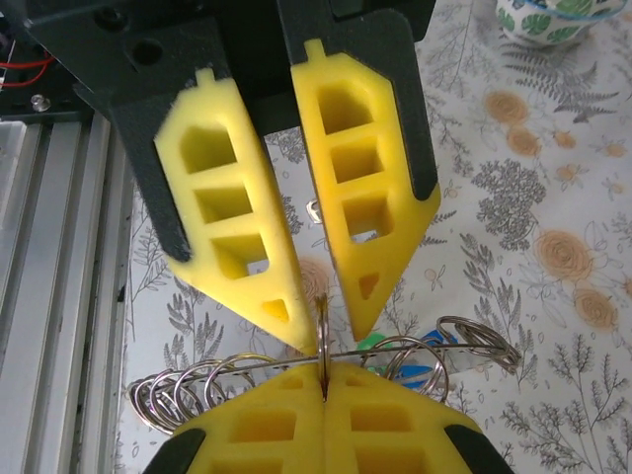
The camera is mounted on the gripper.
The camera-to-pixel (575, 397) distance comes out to 9.3 inches.
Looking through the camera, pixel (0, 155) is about 11.4 inches away.
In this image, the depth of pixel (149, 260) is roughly 10.3 inches.
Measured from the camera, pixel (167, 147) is 3.2 inches away.
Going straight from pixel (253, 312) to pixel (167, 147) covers 1.6 inches.
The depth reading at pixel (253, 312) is 3.4 inches.
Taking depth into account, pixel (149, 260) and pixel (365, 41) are 8.9 inches apart.
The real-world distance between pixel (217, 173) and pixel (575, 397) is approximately 10.4 inches.
